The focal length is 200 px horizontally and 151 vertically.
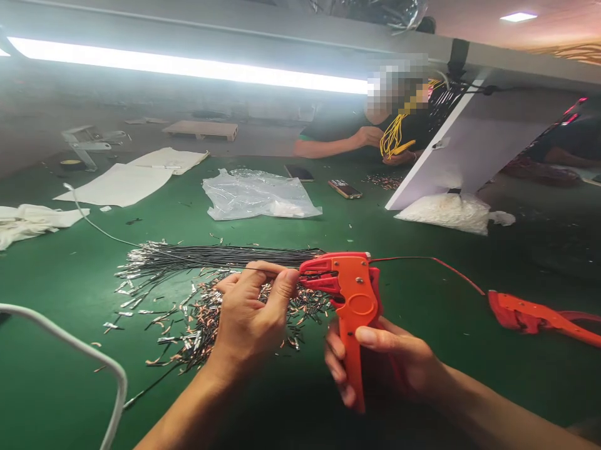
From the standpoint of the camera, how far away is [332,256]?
19.6 centimetres

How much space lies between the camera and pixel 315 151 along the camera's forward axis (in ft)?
2.572

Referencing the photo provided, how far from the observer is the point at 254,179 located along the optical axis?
0.554 meters

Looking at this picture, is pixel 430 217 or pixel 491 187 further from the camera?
pixel 491 187

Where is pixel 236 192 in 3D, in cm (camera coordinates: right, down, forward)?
(-15.4, -10.4, 46.2)

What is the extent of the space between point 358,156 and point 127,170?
2.918 feet

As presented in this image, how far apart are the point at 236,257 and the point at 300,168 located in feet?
1.820

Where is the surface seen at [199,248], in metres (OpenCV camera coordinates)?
(-0.180, 0.056, 0.343)

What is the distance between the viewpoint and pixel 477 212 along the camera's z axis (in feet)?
1.506

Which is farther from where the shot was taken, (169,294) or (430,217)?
(430,217)

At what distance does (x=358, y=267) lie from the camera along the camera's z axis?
0.191 m

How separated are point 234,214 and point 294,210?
133mm

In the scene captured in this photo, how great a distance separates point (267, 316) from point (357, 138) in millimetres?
780

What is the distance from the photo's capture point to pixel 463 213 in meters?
0.452

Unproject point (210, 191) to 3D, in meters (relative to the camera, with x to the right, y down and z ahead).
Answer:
(-0.207, -0.102, 0.445)

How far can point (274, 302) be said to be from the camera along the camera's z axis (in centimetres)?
16.6

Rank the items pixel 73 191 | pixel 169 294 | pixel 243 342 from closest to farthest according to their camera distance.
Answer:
pixel 243 342 → pixel 169 294 → pixel 73 191

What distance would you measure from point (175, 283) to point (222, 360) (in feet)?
0.630

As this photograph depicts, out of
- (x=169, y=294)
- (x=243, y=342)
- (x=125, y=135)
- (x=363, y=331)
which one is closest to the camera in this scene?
(x=243, y=342)

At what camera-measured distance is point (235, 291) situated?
0.161 m

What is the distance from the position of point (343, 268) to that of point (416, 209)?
403 millimetres

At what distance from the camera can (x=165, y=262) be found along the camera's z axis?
12.20 inches

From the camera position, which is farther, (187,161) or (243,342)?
(187,161)
